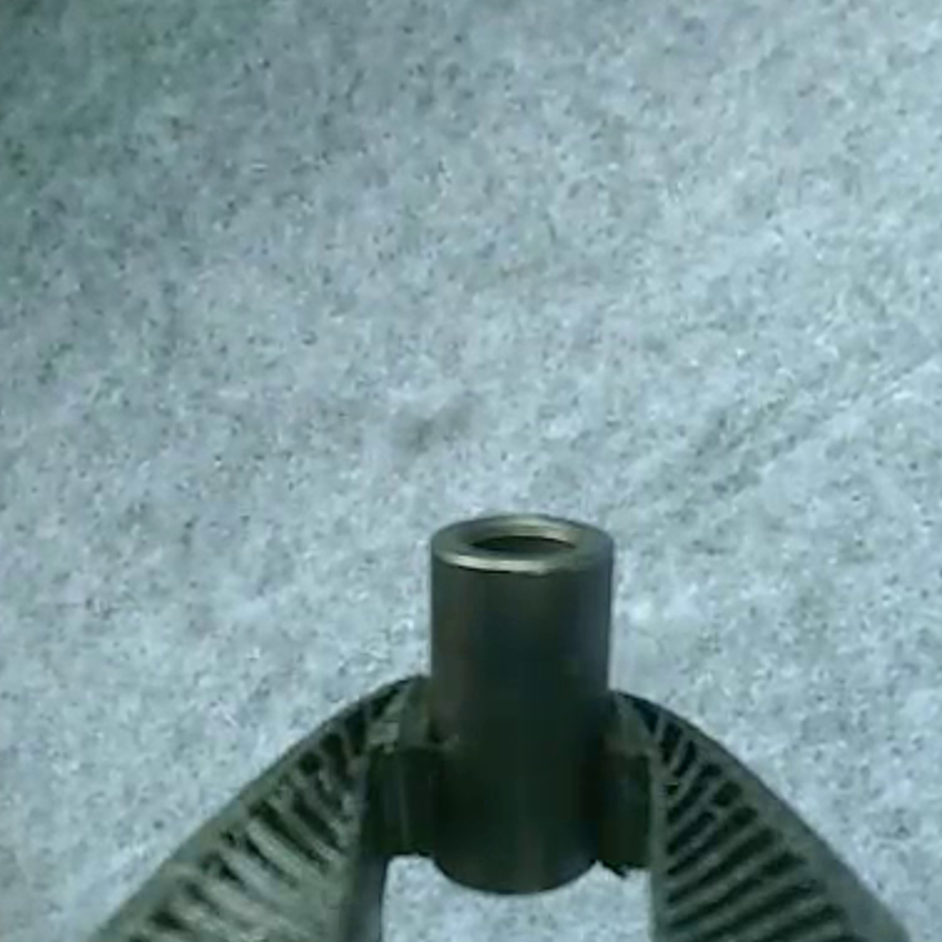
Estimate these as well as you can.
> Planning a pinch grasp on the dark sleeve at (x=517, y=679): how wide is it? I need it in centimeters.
1.9 centimeters.
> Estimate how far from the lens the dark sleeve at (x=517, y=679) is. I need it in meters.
0.113 meters.
